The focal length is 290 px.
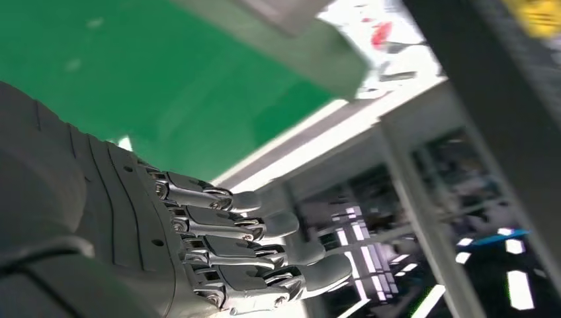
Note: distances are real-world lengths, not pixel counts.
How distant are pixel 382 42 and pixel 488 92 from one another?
0.812 feet

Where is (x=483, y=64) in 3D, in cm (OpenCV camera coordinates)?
(18.7, -9.0, 25.9)

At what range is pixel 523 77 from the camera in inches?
9.41

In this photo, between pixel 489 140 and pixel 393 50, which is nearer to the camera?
pixel 489 140

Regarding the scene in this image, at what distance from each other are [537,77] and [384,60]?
10.64 inches

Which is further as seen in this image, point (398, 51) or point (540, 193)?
point (398, 51)

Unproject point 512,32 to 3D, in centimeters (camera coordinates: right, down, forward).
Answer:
(20.3, -11.3, 24.6)

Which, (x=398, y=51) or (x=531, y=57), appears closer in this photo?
(x=531, y=57)

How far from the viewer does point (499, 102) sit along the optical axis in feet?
0.82

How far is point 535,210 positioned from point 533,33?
5.80 inches

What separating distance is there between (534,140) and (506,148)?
19mm

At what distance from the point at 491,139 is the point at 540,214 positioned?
7.0 cm

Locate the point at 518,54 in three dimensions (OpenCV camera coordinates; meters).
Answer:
(0.205, -0.092, 0.243)

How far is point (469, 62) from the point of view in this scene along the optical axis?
0.874 ft

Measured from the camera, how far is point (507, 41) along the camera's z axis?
9.79 inches

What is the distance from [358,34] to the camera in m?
0.47

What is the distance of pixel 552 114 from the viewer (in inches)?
8.88

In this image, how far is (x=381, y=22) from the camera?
44.7cm

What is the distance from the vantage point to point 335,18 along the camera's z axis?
44.5cm

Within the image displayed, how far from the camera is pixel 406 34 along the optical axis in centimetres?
44.6

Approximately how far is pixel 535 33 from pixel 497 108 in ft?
0.21
